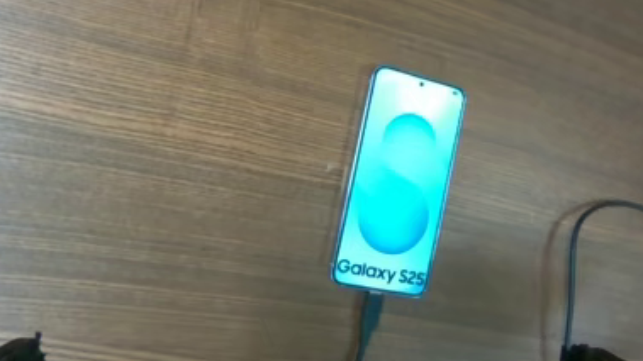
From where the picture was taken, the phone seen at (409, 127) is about 369 mm away.
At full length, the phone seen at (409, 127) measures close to 145 mm.
